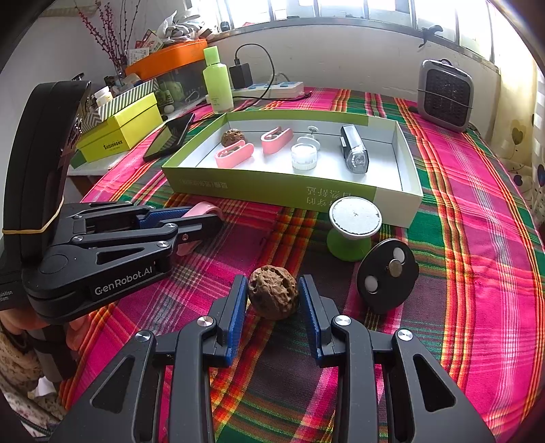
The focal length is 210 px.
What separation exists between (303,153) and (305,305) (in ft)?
0.498

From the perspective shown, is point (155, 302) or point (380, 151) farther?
point (380, 151)

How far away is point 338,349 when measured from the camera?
6.6 centimetres

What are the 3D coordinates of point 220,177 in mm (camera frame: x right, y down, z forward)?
(-43, -44, 175)

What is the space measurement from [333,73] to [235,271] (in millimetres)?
609

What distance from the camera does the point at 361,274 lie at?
110 millimetres

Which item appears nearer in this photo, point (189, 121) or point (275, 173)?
point (275, 173)

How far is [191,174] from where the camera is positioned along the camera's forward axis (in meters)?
0.184

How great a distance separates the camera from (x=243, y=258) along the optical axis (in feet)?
0.499

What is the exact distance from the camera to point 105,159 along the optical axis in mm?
402

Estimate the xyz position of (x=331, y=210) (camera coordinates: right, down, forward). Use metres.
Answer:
(0.039, -0.012, 0.128)

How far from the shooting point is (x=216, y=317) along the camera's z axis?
8.2 cm

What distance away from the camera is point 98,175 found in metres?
0.385

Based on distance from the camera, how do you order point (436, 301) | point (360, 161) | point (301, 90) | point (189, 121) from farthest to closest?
point (301, 90)
point (189, 121)
point (360, 161)
point (436, 301)

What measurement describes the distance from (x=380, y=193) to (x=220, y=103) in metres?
0.379

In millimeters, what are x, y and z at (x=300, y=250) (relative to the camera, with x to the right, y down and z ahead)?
(21, 16, 149)

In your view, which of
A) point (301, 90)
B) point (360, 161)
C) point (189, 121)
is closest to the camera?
point (360, 161)

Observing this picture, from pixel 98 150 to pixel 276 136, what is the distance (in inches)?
19.99

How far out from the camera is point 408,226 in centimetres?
14.2

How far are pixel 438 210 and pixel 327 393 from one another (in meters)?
0.176

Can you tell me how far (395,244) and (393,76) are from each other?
57.9cm

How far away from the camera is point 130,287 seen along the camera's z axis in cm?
8.1

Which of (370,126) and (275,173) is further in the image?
(370,126)
